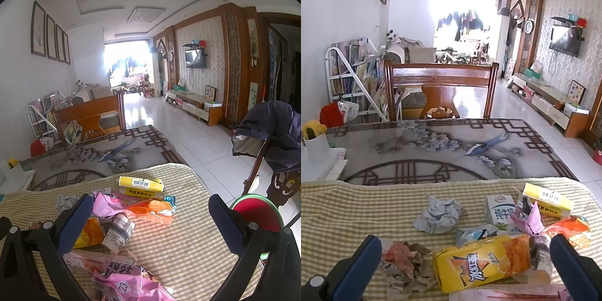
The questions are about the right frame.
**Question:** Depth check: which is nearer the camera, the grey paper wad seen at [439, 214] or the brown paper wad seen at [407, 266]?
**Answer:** That would be the brown paper wad.

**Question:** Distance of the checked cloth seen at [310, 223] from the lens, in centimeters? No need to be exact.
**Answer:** That's 29 cm.

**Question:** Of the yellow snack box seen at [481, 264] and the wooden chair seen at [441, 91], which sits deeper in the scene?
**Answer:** The farther one is the wooden chair.

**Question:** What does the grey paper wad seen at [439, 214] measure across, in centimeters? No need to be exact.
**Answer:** About 6 cm.

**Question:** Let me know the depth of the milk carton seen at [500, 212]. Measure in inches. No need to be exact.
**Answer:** It's about 14 in away.

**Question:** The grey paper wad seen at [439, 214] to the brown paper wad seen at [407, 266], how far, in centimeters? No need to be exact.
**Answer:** 11 cm

